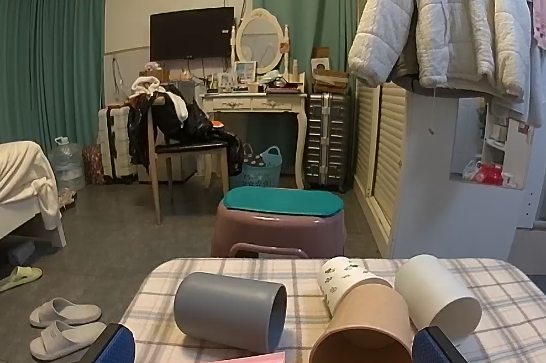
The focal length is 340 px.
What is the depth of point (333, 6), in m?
2.259
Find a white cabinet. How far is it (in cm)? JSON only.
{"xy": [451, 186], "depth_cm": 122.0}
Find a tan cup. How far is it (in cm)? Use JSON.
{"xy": [366, 353], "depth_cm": 32.1}
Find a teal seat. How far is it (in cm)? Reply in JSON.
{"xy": [283, 201], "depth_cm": 88.0}
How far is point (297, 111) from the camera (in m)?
2.245
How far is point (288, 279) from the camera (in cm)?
46.0
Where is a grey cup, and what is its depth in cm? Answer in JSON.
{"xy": [230, 309], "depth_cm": 31.0}
